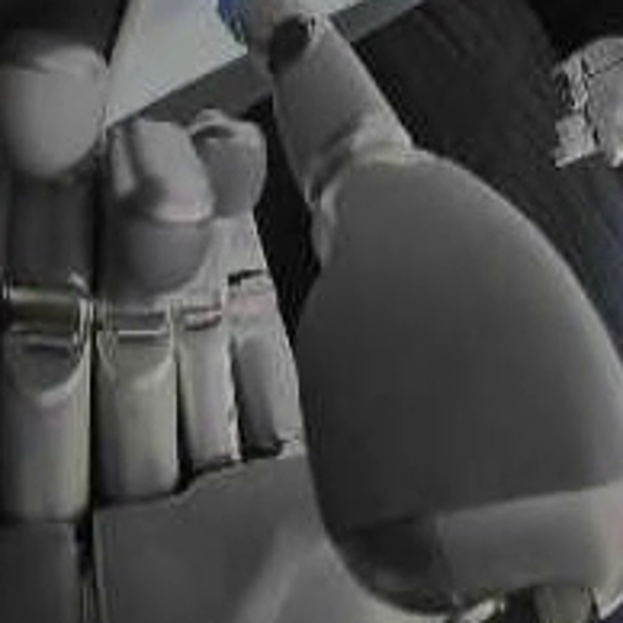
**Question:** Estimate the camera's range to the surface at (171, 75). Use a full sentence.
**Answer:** Seen from the camera, the surface at (171, 75) lies at a depth of 0.178 m.

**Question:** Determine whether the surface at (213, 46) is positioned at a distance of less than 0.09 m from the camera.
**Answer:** No

